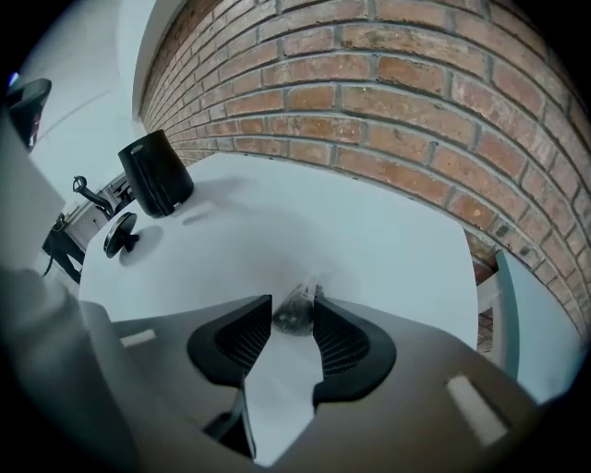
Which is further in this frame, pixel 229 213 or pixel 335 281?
pixel 229 213

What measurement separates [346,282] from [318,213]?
10.4 centimetres

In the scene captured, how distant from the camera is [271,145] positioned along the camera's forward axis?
1.083ft

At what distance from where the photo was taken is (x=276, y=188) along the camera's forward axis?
24.6cm

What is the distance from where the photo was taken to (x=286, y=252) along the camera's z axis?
0.507ft

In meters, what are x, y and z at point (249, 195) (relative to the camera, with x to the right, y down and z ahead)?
(-0.082, -0.066, 0.237)

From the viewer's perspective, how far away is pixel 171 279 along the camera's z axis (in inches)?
5.16

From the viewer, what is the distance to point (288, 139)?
292 mm

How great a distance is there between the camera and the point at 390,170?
0.212 meters

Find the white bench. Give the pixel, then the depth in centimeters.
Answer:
[368,240], 15.9 centimeters

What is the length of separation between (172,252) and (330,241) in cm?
21.9

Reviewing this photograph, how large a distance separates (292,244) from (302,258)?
0.88 inches

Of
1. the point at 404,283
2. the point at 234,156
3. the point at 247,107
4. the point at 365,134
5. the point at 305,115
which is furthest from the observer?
the point at 234,156

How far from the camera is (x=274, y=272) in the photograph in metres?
0.138

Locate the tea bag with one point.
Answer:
[297,314]

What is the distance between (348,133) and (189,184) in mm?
337

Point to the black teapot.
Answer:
[155,172]

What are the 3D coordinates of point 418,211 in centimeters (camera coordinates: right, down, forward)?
(21.6, -3.7, 19.3)

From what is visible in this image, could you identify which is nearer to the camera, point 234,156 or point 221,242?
point 221,242

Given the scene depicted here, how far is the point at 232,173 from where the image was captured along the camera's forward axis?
310mm
